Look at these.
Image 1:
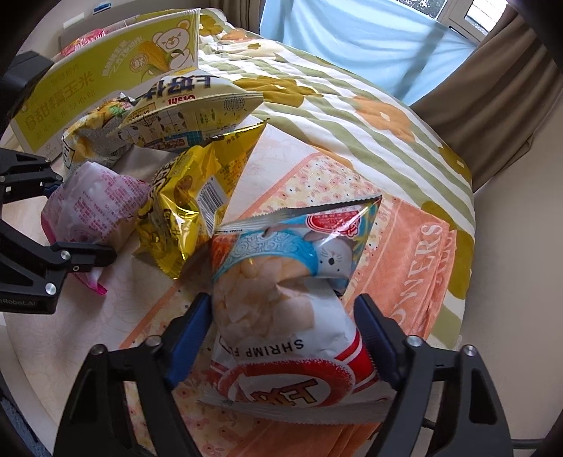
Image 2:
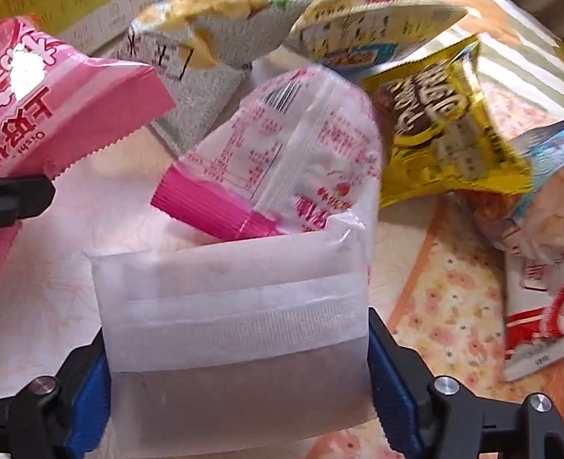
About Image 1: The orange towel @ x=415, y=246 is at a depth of 17.7 centimetres.
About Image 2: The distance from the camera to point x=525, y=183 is 12.2 centimetres.
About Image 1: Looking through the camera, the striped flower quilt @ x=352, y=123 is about 55.2 centimetres away.
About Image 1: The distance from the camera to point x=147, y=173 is 15.4 centimetres.
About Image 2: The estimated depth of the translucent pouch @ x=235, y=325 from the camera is 9.0 centimetres.
